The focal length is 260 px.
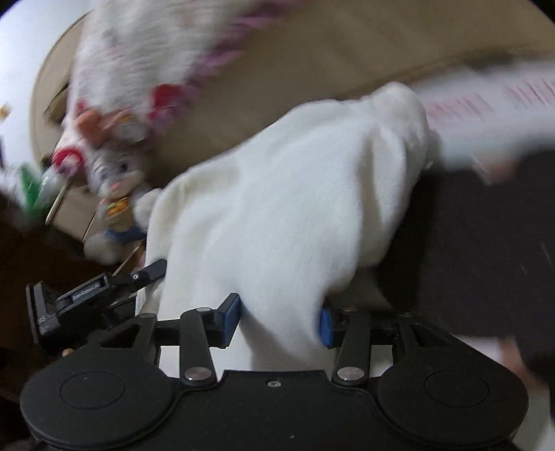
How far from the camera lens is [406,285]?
201 millimetres

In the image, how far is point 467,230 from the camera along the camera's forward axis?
0.18 m

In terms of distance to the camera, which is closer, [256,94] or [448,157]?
[448,157]

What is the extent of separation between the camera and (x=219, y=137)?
23.54 inches

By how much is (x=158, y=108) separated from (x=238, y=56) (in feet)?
0.95

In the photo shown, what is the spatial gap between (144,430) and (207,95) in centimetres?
56.0

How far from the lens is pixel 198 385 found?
52 millimetres

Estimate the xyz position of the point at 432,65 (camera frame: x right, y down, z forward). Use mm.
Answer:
(239, -260, 268)

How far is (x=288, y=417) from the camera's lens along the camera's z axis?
4.4cm

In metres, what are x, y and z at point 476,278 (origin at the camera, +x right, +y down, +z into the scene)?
(0.161, 0.033, 0.157)

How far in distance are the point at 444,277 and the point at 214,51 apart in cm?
45.0

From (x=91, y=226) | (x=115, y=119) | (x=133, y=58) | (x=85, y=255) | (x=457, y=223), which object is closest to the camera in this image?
(x=457, y=223)

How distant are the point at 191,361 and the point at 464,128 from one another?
30.7 cm

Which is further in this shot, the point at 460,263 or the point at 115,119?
the point at 115,119

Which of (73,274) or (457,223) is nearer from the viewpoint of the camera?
(457,223)

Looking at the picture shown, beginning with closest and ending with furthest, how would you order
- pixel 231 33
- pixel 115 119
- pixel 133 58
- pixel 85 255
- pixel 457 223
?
pixel 457 223
pixel 231 33
pixel 133 58
pixel 115 119
pixel 85 255

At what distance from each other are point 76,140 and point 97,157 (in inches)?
11.29

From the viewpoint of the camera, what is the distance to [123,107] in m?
0.54

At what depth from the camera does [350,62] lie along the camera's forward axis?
1.067ft

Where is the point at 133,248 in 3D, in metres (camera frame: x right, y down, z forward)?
(-0.460, 0.038, 0.747)

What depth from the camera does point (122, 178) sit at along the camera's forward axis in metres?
0.64

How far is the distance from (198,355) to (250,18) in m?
0.41

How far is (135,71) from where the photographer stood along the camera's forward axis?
0.43 m
